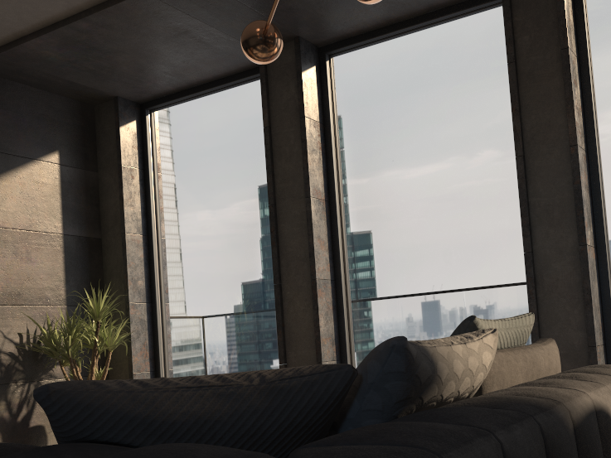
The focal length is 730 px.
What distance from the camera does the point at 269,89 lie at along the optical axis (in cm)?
572

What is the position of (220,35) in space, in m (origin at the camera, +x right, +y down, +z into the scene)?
(-0.60, -1.39, 5.49)

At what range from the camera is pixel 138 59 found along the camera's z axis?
584 cm

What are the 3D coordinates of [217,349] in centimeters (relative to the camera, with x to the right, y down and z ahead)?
(-74, 101, 612)

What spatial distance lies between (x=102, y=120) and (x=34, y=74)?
805mm

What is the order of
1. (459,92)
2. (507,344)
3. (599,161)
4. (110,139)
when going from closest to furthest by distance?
(507,344) → (599,161) → (459,92) → (110,139)

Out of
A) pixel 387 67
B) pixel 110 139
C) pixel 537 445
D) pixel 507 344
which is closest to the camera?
pixel 537 445

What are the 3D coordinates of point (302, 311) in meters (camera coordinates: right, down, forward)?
(-0.02, 0.61, 5.36)

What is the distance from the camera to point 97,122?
6773mm

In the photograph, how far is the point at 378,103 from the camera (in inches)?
216

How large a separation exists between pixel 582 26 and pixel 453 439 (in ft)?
14.0

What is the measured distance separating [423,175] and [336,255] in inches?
35.0

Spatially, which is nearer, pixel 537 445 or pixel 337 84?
pixel 537 445

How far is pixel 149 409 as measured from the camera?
116cm

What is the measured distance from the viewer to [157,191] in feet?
21.9

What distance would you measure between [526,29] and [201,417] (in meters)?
4.09

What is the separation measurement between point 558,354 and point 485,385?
676 millimetres

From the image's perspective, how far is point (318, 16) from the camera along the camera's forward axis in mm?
5266

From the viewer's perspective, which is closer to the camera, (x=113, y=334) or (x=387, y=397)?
(x=387, y=397)

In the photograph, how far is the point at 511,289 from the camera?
188 inches

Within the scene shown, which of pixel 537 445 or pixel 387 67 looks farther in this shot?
pixel 387 67

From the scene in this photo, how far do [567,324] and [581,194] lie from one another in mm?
780

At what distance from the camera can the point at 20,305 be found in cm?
584
